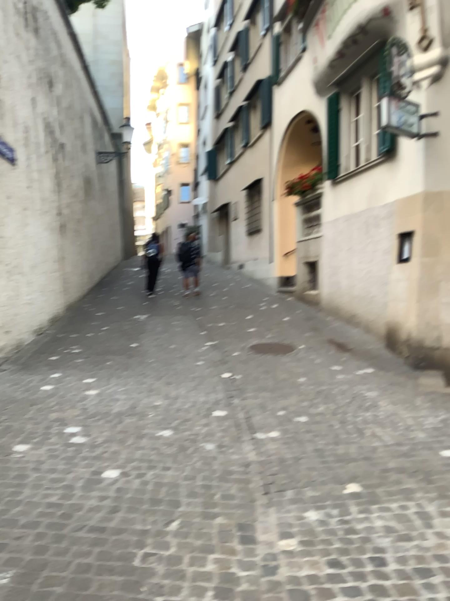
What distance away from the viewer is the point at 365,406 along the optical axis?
191 inches

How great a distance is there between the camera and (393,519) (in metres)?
2.68

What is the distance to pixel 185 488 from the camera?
3025mm

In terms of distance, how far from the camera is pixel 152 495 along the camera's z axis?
2904 mm

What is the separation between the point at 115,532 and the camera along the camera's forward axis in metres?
2.48

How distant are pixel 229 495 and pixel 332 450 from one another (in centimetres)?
107

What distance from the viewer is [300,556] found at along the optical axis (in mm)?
2346

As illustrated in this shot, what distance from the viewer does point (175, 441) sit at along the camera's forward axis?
12.6ft

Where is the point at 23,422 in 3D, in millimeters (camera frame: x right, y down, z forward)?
(-1619, 1037, 4004)

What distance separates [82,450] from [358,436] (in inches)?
84.4

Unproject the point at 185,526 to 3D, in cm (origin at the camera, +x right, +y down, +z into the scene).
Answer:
(-20, 121, 259)

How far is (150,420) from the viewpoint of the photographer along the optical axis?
4.32 meters

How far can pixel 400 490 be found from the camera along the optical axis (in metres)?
3.02

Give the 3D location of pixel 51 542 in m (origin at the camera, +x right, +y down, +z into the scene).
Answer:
(-0.82, 1.18, 2.36)
